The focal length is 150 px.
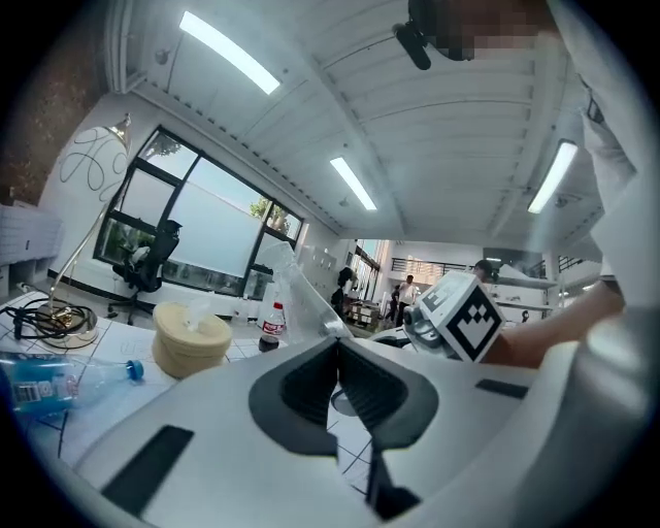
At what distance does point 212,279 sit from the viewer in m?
2.344

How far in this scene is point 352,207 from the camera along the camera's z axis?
330.3cm

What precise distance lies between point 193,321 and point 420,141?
2319 millimetres

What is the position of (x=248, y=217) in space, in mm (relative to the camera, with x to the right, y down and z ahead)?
(-1639, -908, 2731)

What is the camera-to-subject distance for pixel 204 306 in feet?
0.854

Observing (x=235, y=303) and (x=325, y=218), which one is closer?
(x=235, y=303)

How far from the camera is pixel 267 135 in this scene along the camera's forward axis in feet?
5.884

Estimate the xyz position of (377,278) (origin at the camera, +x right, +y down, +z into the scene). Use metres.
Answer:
(1.637, 0.545, 5.572)

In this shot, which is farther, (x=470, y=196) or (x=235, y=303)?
(x=235, y=303)

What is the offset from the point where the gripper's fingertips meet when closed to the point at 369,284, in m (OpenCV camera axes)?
(1.339, 0.686, 5.534)

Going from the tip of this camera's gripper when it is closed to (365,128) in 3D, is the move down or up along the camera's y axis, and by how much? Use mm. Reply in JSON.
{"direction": "up", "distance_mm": 1628}

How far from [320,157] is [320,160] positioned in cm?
6.1

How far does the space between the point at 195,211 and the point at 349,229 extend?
3635 mm

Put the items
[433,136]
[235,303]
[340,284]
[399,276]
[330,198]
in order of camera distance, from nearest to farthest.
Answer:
[433,136]
[235,303]
[330,198]
[340,284]
[399,276]

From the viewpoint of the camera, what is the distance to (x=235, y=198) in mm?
2491

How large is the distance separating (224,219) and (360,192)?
2359 mm

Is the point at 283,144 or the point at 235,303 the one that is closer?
the point at 283,144

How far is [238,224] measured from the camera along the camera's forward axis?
2614mm

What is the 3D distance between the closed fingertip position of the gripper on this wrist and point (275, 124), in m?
2.523

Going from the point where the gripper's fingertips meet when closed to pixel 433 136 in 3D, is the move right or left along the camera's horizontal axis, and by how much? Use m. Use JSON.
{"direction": "right", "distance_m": 1.106}

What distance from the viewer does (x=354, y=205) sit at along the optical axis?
3.207 m

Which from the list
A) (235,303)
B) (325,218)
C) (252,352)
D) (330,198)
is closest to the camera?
(252,352)

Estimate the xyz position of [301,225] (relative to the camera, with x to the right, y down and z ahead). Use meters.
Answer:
(-0.781, -0.965, 3.776)

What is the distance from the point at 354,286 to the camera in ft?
16.422

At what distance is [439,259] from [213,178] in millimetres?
6788

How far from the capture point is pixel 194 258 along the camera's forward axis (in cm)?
206.9

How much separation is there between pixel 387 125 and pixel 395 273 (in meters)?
5.103
